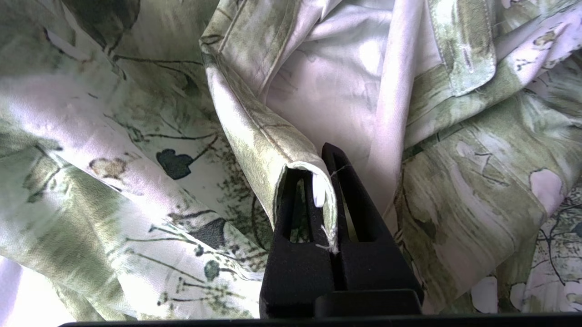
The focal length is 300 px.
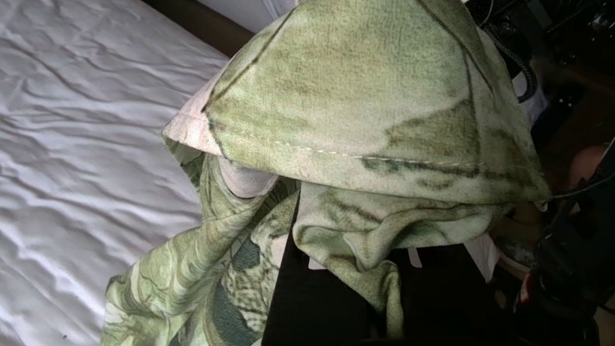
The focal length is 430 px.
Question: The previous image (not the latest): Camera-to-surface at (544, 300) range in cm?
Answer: 21.9 cm.

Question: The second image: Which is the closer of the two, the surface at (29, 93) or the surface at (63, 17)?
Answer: It looks like the surface at (29, 93) is nearer.

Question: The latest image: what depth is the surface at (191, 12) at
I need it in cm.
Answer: 161.7 cm or so.

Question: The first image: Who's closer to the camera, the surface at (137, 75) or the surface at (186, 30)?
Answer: The surface at (137, 75) is in front.

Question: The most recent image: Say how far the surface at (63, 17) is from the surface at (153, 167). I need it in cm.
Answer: It comes to 46.6 cm.

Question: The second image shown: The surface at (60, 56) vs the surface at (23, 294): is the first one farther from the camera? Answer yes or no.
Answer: yes

